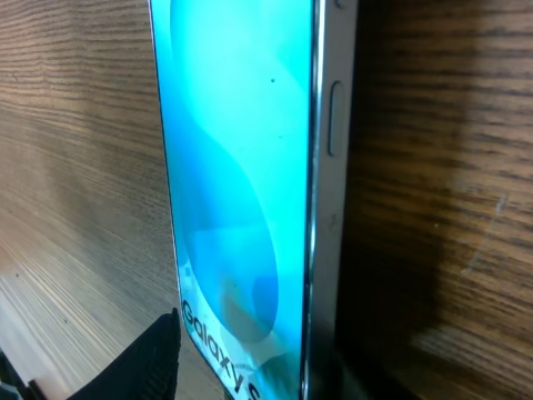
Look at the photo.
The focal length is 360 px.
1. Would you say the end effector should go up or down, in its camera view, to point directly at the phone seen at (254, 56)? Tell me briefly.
Looks like up.
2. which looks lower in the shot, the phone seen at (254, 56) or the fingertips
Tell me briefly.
In the shot, the fingertips appear lower than the phone seen at (254, 56).
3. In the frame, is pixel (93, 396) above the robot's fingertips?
No.
